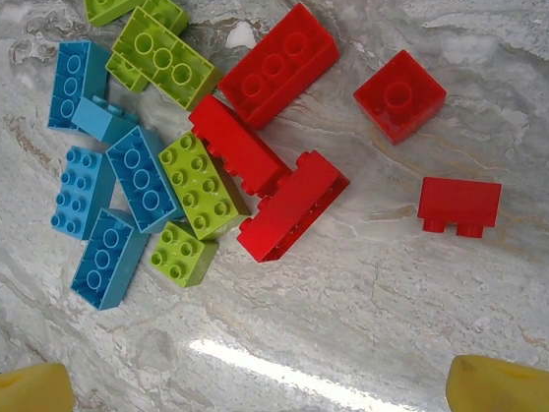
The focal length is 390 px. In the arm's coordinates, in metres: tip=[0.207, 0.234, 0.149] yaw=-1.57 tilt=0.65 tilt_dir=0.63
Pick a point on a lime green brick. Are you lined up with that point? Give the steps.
Lime green brick: at (148, 45)
Going straight down, the gripper lands at: (355, 308)
Gap right in the image: about -0.122 m
Gap up in the image: about 0.168 m
Image right, in the arm's axes = (cos(yaw), sin(yaw)) = (cos(-1.57), sin(-1.57)) = (0.001, -1.000)
Image up, in the arm's axes = (-sin(yaw), cos(yaw)) = (1.000, 0.001)
Move = gap right * image right + gap up * image up = -0.122 * (0.001, -1.000) + 0.168 * (1.000, 0.001) = (0.168, 0.122) m
Goal = tip + move = (0.207, 0.234) + (0.168, 0.122) = (0.375, 0.356) m
Distance to move = sqrt(0.168^2 + 0.122^2) = 0.208 m
Lined up (within 0.02 m)? 0.208 >= 0.02, so no
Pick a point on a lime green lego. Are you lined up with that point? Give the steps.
Lime green lego: at (182, 257)
Going straight down, the gripper lands at: (355, 308)
Gap right in the image: about -0.102 m
Gap up in the image: about 0.030 m
Image right, in the arm's axes = (cos(yaw), sin(yaw)) = (cos(-1.57), sin(-1.57)) = (0.001, -1.000)
Image up, in the arm's axes = (-sin(yaw), cos(yaw)) = (1.000, 0.001)
Move = gap right * image right + gap up * image up = -0.102 * (0.001, -1.000) + 0.030 * (1.000, 0.001) = (0.030, 0.102) m
Goal = tip + move = (0.207, 0.234) + (0.030, 0.102) = (0.237, 0.336) m
Distance to move = sqrt(0.030^2 + 0.102^2) = 0.106 m
Lined up (within 0.02 m)? 0.106 >= 0.02, so no
